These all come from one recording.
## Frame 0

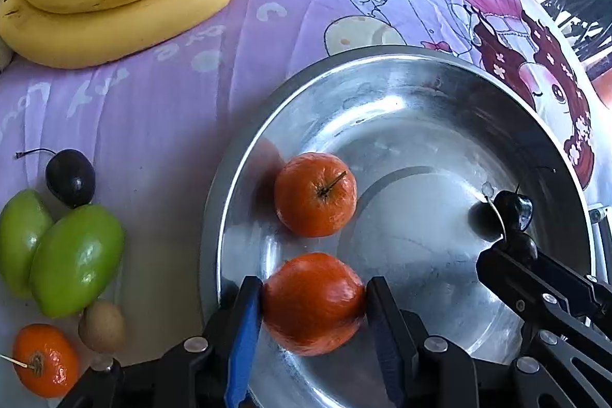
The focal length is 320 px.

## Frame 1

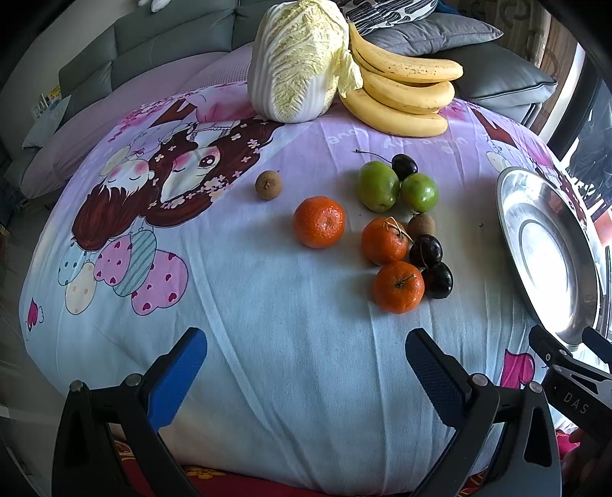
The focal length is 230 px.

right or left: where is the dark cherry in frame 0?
left
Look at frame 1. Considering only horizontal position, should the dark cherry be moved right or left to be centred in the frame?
left
